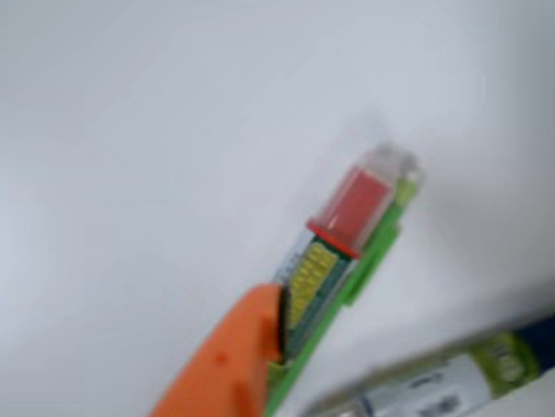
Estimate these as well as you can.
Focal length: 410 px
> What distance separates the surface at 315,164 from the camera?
15.1 cm
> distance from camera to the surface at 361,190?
13.2 cm
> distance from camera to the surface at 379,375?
16.1 cm
